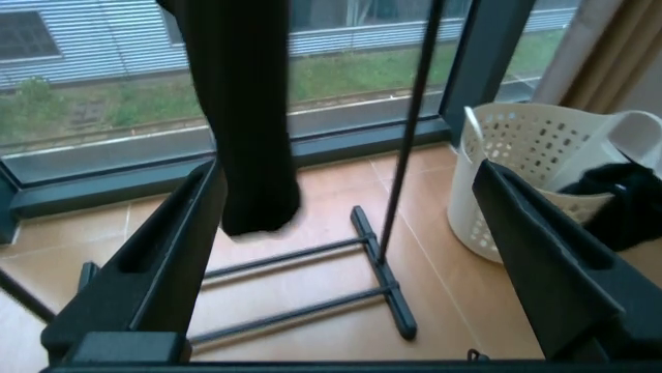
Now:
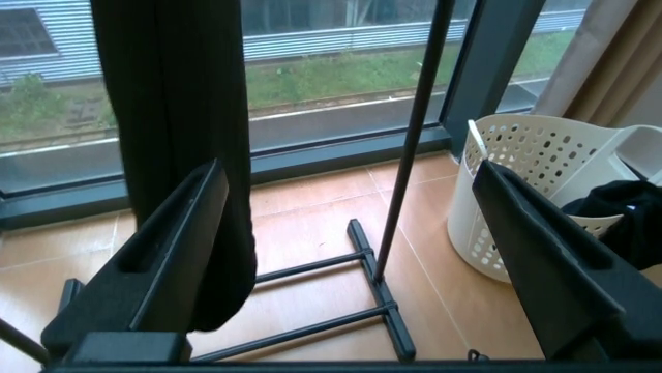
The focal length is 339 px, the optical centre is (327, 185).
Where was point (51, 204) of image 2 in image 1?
[67, 193]
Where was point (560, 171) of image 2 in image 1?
[555, 158]
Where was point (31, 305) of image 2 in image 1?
[51, 287]
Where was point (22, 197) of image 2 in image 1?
[39, 187]
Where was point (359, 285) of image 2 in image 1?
[362, 267]
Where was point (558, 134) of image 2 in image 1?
[552, 121]
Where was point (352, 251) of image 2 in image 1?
[355, 236]
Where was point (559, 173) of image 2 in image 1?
[554, 160]
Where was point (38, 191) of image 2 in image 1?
[55, 180]
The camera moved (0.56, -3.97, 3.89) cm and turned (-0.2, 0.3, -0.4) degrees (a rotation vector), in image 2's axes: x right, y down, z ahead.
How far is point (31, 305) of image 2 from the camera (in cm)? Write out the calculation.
Match in image 1: (51, 287)
Lens distortion: small
Corrected for the turn = (51, 287) rotated by (0.2, -0.3, 0.4) degrees = (48, 284)
Shift in y = 284 - 305 = -21 px
Pixels from centre = 284 - 185 = 99 px
Depth = (focal length · move down - pixels from centre · move ahead) / shift = (339 · (-3.97) - 99 · 3.89) / (-21) = (-1345.83 - 385.11) / (-21) = -1730.94 / (-21) = 82.4 cm
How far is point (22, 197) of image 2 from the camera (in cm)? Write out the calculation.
Match in image 1: (39, 187)
Lens distortion: small
Corrected for the turn = (39, 187) rotated by (0.2, -0.3, 0.4) degrees = (36, 184)
Shift in x = 36 - 22 = 14 px
Pixels from centre = 36 - 327 = -291 px
Depth = (focal length · move right - pixels from centre · move ahead) / shift = (339 · 0.56 - (-291) · 3.89) / 14 = (189.84 - (-1131.99)) / 14 = 1321.83 / 14 = 94.4 cm
